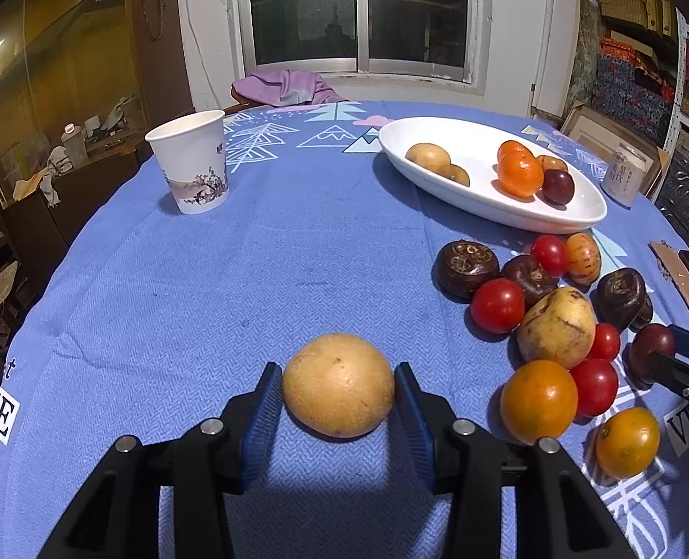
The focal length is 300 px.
Does point 499,180 fall at a range of less than 12 centimetres from the camera?
A) No
B) Yes
A

Determine whether the paper cup at 191,164 is located at a distance greater than 50 centimetres from the camera.
A) Yes
B) No
B

How much distance separates the camera from the tan round fruit at 339,384?
A) 7.2 centimetres
B) 10.2 centimetres
B

What's the depth of the patterned tablecloth at 293,249 in this frame?
A) 81.5 centimetres
B) 20.3 centimetres
C) 40.7 centimetres
D) 163.1 centimetres
B

Could you estimate how far point 156,201 is from the camera?
A) 10.5 centimetres
B) 41.7 centimetres
C) 26.3 centimetres
D) 16.6 centimetres
C

From where this photo was taken, how far away is point 324,438?
A) 11.4 centimetres
B) 23.2 centimetres
A

What is the depth value of point 405,536?
A) 8.2 centimetres
B) 11.6 centimetres
C) 5.7 centimetres
A

What's the z-distance of point 304,54 from the camera?
A) 241.3 centimetres
B) 113.7 centimetres
B

